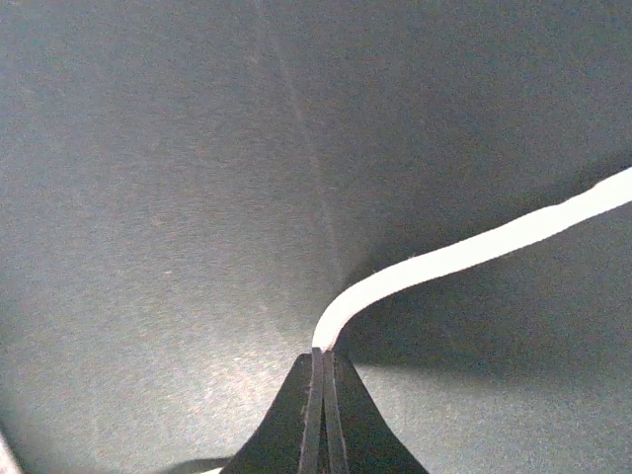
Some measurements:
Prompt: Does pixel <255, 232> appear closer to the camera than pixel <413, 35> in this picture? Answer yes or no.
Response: no

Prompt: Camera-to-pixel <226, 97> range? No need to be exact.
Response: 94 millimeters

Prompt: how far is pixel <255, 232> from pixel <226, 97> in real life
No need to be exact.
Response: 34 millimeters

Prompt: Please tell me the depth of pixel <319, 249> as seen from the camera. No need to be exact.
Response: 98 millimeters

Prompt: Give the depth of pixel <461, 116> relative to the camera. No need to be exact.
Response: 82 millimeters

